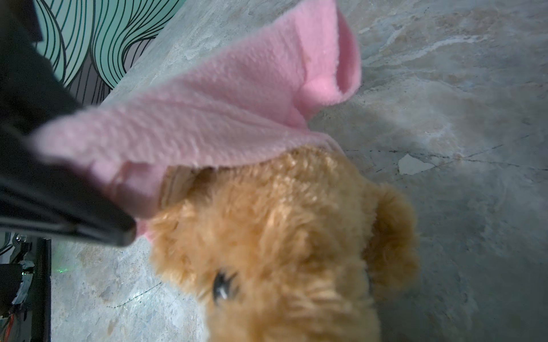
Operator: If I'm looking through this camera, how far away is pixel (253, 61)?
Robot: 7.2 centimetres
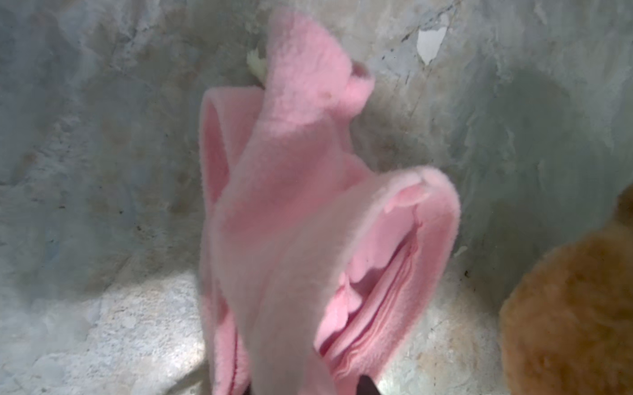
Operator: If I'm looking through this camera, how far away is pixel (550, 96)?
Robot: 20.1 centimetres
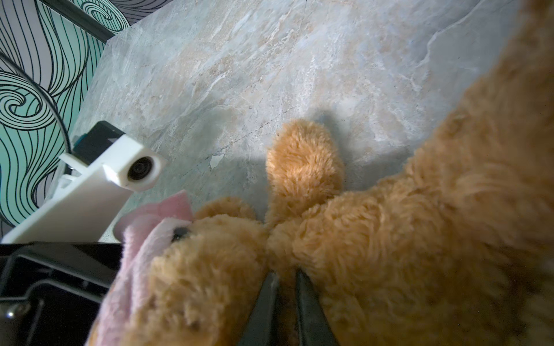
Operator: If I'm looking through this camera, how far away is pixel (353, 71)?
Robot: 16.5 centimetres
